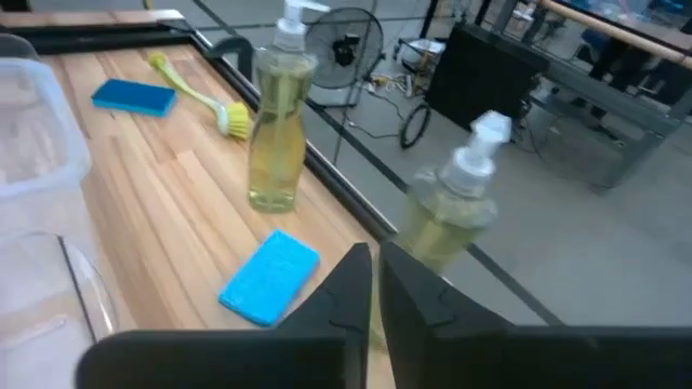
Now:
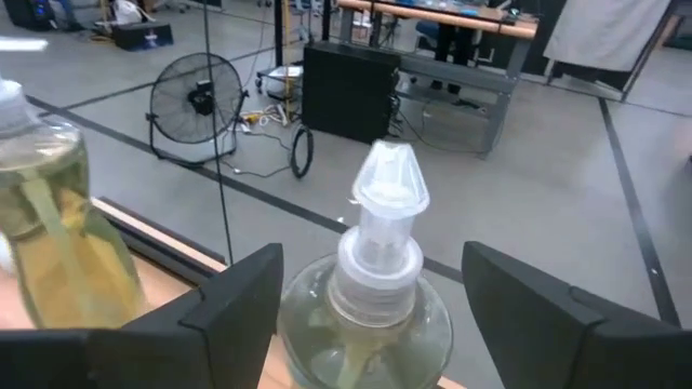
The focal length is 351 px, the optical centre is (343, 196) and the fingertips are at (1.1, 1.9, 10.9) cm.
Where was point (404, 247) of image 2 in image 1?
[486, 159]
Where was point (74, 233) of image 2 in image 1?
[289, 119]
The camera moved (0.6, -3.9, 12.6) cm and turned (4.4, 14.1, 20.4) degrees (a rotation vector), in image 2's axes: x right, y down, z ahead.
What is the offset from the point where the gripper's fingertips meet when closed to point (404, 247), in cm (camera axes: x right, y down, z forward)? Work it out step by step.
Match in image 1: (486, 159)
Lens distortion: small
With the camera's turn undone = (486, 159) rotated by (-4.4, -14.1, -20.4) degrees = (378, 157)
Parallax in y = 157 − 247 = -90 px
Pixels from centre = 157 − 196 = -39 px
Depth = (focal length × move down − pixels from centre × move ahead) / parallax = (351 × (-3.9) − (-39) × 12.6) / (-90) = (-1368.9 − (-491.4)) / (-90) = -877.5 / (-90) = 9.8 cm
Right of the camera = (x − centre x) × depth / focal length = (404 − 343) × 9.8 / 351 = 1.7 cm
Down from the camera = (y − centre y) × depth / focal length = (247 − 196) × 9.8 / 351 = 1.4 cm
Offset = (right, down, depth) − fingertips = (1.7, 1.4, 9.8) − (1.1, 1.9, 10.9) = (0.6, -0.5, -1.1) cm
Would closing now pinch that exact spot? yes
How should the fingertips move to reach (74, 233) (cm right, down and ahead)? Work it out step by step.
Match in image 1: (289, 119)
Lens distortion: small
With the camera's turn undone = (289, 119) rotated by (-4.4, -14.1, -20.4) degrees = (177, 182)
Parallax in x = 177 − 74 = 103 px
Pixels from centre = 177 − 343 = -166 px
Depth = (focal length × move right − pixels from centre × move ahead) / parallax = (351 × 0.6 − (-166) × 12.6) / 103 = (210.6 − (-2091.6)) / 103 = 2302.2 / 103 = 22.4 cm
Right of the camera ≈ -17.4 cm
Down from the camera ≈ 2.4 cm
Offset = (right, down, depth) − fingertips = (-17.4, 2.4, 22.4) − (1.1, 1.9, 10.9) = (-18.5, 0.5, 11.5) cm
Would closing now pinch that exact spot? no
